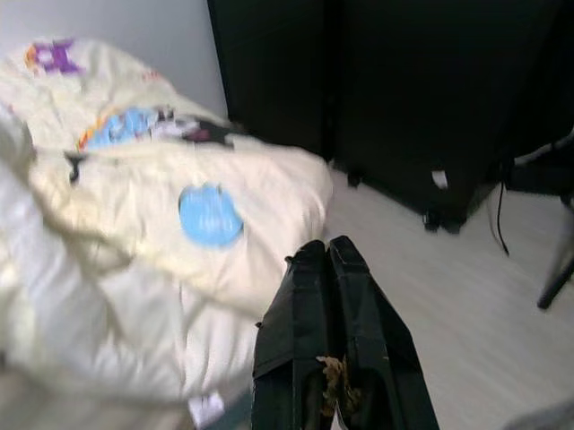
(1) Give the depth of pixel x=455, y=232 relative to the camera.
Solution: Somewhere near 1075 millimetres.
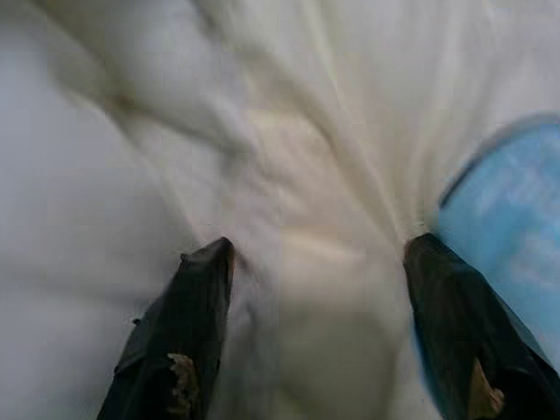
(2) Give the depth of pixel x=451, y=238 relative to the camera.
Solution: Somewhere near 99 millimetres.
